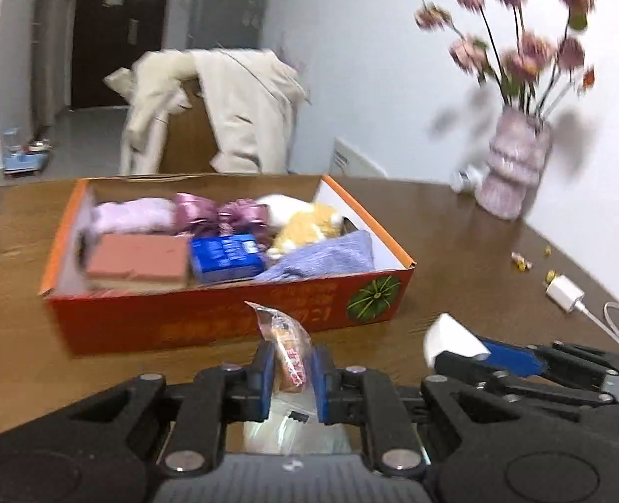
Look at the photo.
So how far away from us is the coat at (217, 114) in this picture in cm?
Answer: 104.0
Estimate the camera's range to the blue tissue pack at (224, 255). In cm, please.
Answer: 38.8
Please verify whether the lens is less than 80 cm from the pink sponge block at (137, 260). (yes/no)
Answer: Yes.
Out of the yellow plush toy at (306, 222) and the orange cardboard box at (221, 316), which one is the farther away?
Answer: yellow plush toy
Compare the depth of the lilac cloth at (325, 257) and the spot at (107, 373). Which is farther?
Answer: lilac cloth at (325, 257)
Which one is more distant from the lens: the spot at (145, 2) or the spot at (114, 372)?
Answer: spot at (145, 2)
